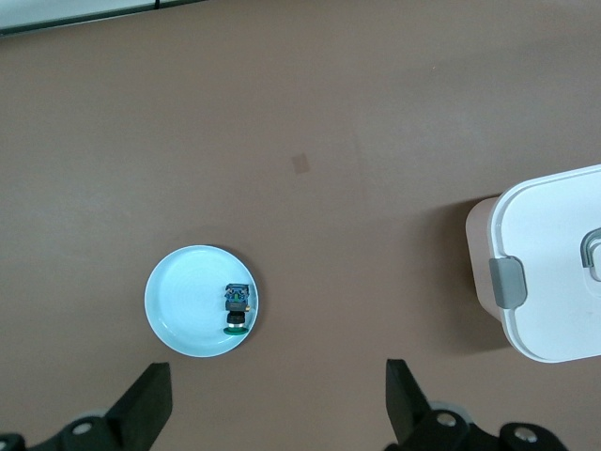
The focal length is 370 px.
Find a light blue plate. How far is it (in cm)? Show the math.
Position in the image: (183, 301)
Endpoints: (145, 301), (258, 301)
Apparent size = 258 - 145 = 113 px
Actual size ≈ 18.4 cm
Depth = focal length × actual size / apparent size = 370 × 18.4 / 113 = 60.2 cm
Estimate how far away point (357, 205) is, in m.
0.595
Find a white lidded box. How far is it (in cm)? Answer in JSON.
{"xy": [554, 264], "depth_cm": 44.5}
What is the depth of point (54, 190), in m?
0.593
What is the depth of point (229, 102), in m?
0.586
